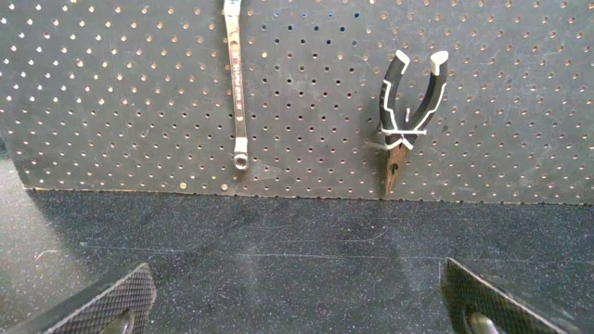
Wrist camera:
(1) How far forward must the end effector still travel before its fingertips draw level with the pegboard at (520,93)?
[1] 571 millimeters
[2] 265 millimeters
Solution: 2
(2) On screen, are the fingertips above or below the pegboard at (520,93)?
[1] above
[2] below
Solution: 2
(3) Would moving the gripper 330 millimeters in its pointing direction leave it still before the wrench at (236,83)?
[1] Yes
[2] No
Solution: 2
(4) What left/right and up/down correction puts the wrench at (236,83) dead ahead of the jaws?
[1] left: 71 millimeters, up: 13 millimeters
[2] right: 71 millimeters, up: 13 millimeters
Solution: 1
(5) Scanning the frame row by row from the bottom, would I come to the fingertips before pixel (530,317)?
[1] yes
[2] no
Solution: 2
